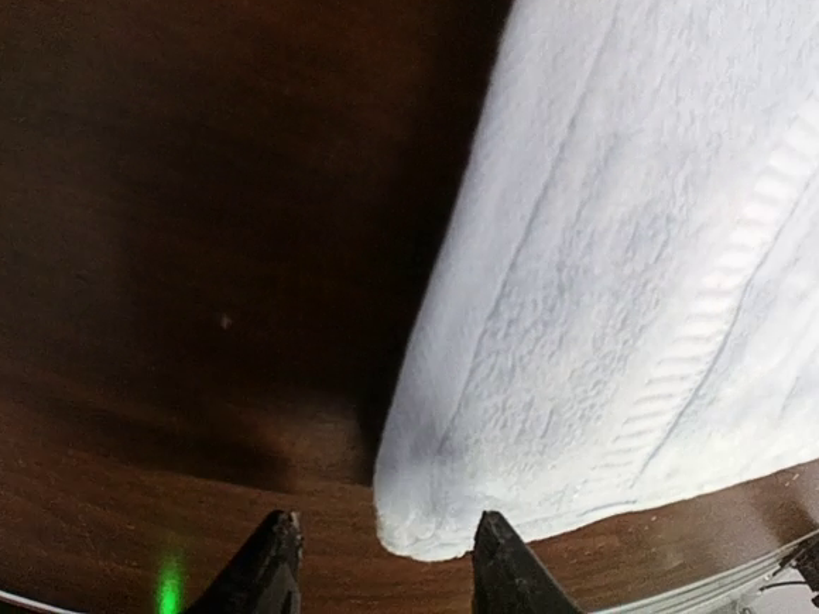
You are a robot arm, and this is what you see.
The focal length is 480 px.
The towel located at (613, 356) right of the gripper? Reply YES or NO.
YES

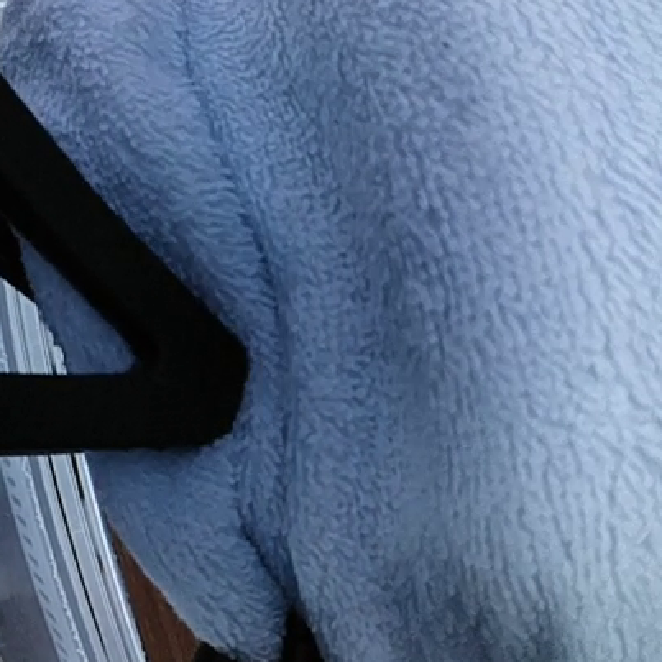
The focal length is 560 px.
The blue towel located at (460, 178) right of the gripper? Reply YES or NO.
YES

